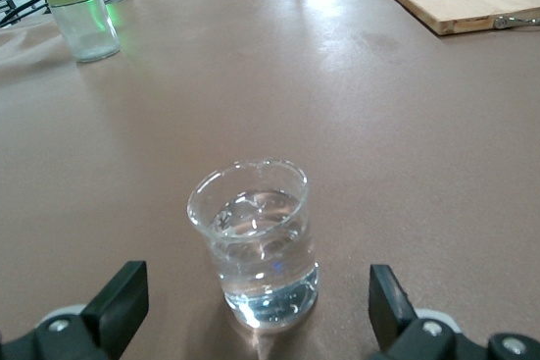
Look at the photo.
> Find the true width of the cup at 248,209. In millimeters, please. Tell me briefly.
The cup at 248,209 is roughly 43 mm across.
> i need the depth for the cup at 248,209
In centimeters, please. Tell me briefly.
From where the picture was taken, the cup at 248,209 is about 18.1 cm away.
